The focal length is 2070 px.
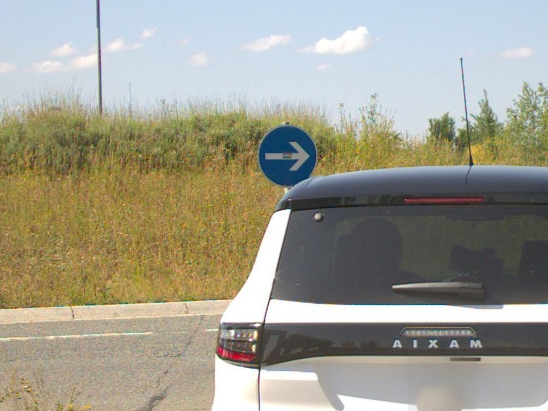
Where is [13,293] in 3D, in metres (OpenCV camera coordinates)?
(-2.32, 0.78, 18.50)

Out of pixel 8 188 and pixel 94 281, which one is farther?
pixel 8 188

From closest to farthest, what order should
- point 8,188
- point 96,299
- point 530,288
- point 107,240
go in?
point 530,288, point 96,299, point 107,240, point 8,188

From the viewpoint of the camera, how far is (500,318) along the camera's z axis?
592 cm

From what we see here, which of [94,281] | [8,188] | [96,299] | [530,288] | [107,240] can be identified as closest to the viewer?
[530,288]

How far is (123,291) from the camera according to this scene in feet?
60.5

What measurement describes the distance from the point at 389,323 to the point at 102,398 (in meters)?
6.65

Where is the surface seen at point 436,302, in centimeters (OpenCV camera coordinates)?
(46, 27, 589)

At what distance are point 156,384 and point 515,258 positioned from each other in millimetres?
7401

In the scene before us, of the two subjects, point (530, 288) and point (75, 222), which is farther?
point (75, 222)

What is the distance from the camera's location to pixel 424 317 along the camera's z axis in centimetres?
590

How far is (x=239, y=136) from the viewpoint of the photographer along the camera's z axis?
2666cm

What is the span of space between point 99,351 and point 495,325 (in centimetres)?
946

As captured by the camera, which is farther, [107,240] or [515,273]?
[107,240]

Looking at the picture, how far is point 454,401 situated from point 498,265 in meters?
0.41

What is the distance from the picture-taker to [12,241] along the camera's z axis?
20.9m

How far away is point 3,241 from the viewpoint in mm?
21375

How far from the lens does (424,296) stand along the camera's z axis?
594 centimetres

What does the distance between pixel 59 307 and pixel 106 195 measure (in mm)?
5802

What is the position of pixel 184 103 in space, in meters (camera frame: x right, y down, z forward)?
(-1.17, -1.33, 27.10)

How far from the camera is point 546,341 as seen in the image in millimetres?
5834

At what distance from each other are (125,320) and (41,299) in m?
1.18

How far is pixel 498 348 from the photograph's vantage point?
5855 millimetres
